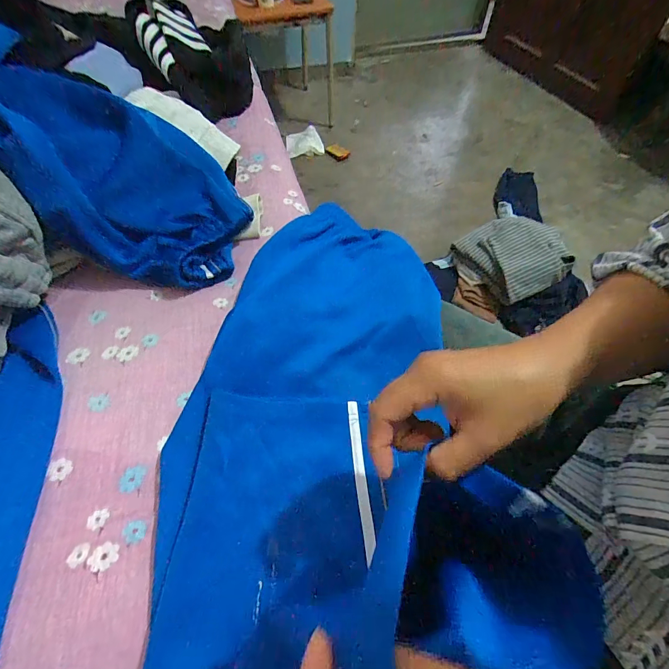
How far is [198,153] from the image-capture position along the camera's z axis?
20.50 inches

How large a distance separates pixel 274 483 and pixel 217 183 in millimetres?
414

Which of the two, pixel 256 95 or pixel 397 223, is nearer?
pixel 256 95

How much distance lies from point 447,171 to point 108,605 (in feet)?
5.737

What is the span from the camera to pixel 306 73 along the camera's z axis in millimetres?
1888

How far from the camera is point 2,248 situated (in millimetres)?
420

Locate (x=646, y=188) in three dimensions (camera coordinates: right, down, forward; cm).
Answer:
(120.3, -56.2, 141.3)

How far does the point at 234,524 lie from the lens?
1.122 feet

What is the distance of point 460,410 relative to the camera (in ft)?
0.733

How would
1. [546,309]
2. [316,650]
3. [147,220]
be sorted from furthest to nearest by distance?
[546,309] → [147,220] → [316,650]

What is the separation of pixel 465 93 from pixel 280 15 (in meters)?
1.452

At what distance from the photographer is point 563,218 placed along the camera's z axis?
1445 millimetres

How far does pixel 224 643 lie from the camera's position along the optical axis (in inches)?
11.65

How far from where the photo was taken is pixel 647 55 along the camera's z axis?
156.4 centimetres

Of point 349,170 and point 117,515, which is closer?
point 117,515

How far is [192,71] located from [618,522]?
0.939 metres

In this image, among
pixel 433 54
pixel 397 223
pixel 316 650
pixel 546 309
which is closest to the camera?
pixel 316 650

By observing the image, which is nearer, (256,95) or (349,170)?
(256,95)

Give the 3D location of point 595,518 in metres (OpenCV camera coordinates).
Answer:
(0.194, 0.137, 0.273)

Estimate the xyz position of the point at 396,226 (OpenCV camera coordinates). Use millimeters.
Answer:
(237, -413, 1394)

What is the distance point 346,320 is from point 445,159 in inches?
58.06

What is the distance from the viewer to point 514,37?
2044mm

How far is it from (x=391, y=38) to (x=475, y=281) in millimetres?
1916
